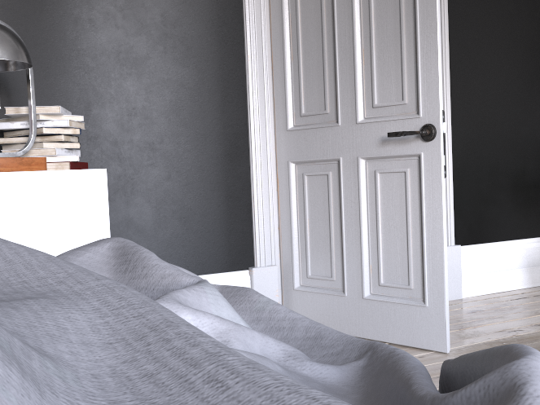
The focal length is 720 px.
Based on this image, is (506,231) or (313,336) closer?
(313,336)

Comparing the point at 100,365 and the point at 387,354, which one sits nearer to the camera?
the point at 100,365

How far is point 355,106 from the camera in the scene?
350cm

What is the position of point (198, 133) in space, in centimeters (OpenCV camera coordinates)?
(-37, -36, 374)

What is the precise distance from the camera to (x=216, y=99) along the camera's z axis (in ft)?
12.4

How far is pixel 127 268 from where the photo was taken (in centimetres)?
114

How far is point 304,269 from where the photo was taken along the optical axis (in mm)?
3858

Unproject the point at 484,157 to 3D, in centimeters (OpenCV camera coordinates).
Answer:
(139, -29, 464)

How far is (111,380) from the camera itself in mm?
548

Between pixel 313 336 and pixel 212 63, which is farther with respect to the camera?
pixel 212 63

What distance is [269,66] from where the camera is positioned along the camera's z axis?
3918 mm

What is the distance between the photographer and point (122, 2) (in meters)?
3.55

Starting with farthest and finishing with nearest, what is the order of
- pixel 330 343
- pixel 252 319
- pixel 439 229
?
pixel 439 229 > pixel 252 319 > pixel 330 343

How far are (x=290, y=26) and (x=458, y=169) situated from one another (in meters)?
1.48

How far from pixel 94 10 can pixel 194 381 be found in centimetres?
326

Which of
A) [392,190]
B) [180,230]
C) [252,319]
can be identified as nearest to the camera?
[252,319]

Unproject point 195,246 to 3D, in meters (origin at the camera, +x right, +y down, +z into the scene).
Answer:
(-0.39, 0.23, 3.74)

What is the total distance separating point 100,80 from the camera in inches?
138

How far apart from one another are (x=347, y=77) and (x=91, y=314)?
296cm

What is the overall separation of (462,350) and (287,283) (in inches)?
41.9

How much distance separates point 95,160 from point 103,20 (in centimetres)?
67

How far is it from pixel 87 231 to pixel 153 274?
184 cm

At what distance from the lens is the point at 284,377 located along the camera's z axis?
1.53 ft
